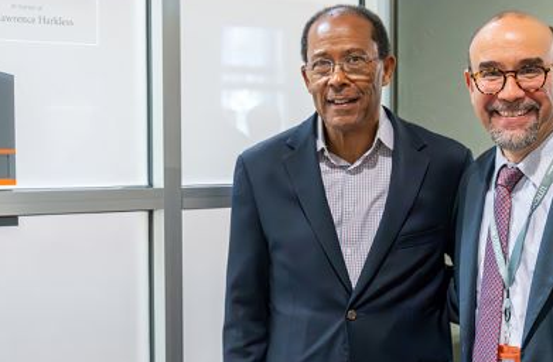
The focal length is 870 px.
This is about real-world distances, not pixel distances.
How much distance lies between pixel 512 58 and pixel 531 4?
1.29 metres

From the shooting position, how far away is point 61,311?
2.36 m

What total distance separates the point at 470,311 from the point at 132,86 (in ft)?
3.76

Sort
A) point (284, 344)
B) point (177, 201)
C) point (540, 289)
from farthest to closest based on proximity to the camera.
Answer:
point (177, 201) → point (284, 344) → point (540, 289)

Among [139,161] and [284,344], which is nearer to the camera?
[284,344]

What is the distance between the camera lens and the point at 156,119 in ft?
7.92

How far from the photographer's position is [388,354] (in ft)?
6.48

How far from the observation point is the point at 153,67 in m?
2.42

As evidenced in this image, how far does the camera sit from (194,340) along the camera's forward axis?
2.53 meters

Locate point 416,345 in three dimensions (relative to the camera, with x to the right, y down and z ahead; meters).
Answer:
(0.33, 0.38, 2.01)

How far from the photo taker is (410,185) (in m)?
2.03

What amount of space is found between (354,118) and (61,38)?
854mm

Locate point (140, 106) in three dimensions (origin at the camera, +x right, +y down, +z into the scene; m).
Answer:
(-0.38, -0.21, 2.46)

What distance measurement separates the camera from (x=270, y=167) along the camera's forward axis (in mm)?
2084

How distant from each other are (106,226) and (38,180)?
0.74ft

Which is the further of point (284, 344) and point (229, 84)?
point (229, 84)

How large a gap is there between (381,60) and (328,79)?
0.16 metres

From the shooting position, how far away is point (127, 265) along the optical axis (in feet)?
8.05

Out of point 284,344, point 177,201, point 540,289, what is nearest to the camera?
point 540,289

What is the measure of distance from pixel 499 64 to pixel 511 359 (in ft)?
2.00

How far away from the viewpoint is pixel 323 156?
6.88 ft

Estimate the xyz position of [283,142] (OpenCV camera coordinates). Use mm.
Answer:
(17, -95, 2123)
